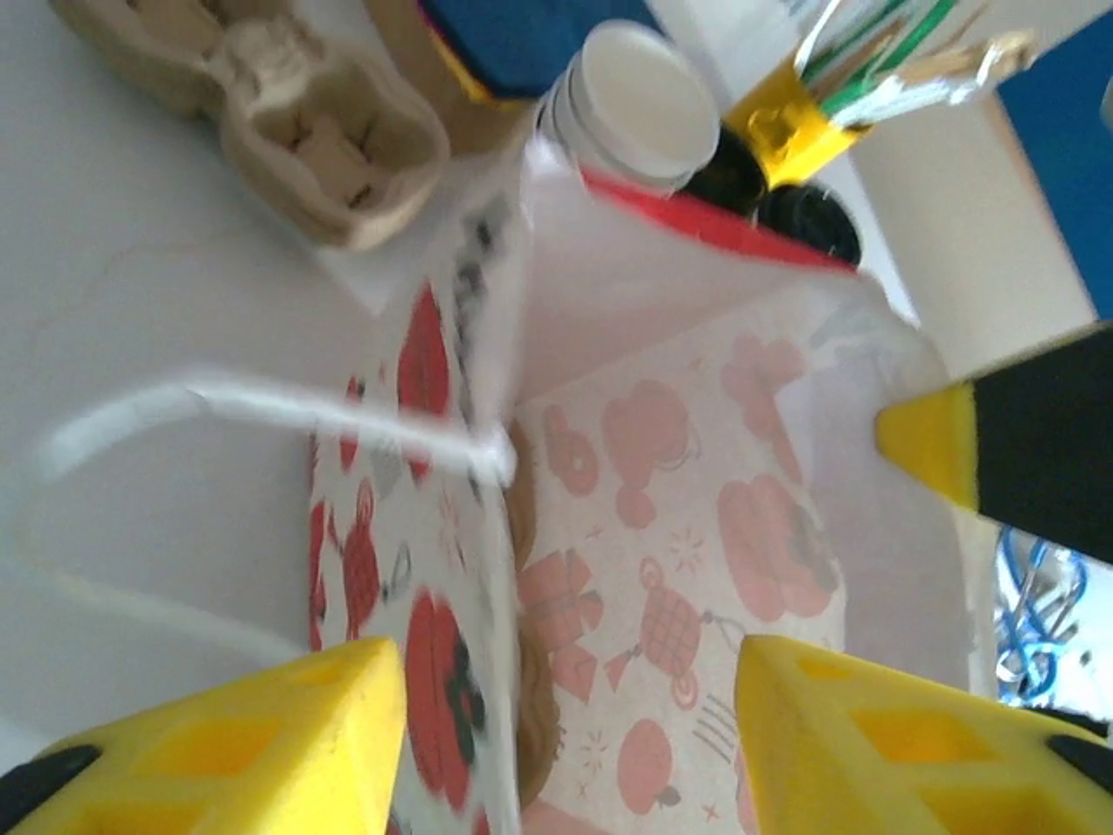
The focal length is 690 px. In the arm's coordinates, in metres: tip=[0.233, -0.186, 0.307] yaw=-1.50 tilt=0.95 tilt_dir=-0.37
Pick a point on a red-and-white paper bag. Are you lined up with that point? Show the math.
Red-and-white paper bag: pixel (694, 437)
Spot straight below the gripper: (266, 685)
Offset right in the picture ≈ 0.095 m
Offset up in the picture ≈ 0.075 m
Picture right, in the arm's axes = (cos(yaw), sin(yaw)) = (cos(-1.50), sin(-1.50)) = (0.071, -0.997)
Picture up, in the arm's axes = (-sin(yaw), cos(yaw)) = (0.997, 0.071)
Move = offset right × picture right + offset up × picture up = 0.095 × (0.071, -0.997) + 0.075 × (0.997, 0.071) = (0.082, -0.089) m
Target = tip + move = (0.233, -0.186) + (0.082, -0.089) = (0.315, -0.275) m
Distance to move = √(0.082² + (-0.089)²) = 0.121 m
Lined up (within 0.02 m)? 0.121 ≥ 0.02, so no
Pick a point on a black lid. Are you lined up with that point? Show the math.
Black lid: pixel (811, 220)
Spot straight below the gripper: (266, 685)
Offset right in the picture ≈ 0.288 m
Offset up in the picture ≈ 0.291 m
Picture right, in the arm's axes = (cos(yaw), sin(yaw)) = (cos(-1.50), sin(-1.50)) = (0.071, -0.997)
Picture up, in the arm's axes = (-sin(yaw), cos(yaw)) = (0.997, 0.071)
Move = offset right × picture right + offset up × picture up = 0.288 × (0.071, -0.997) + 0.291 × (0.997, 0.071) = (0.311, -0.266) m
Target = tip + move = (0.233, -0.186) + (0.311, -0.266) = (0.544, -0.452) m
Distance to move = √(0.311² + (-0.266)²) = 0.409 m
Lined up (within 0.02 m)? 0.409 ≥ 0.02, so no
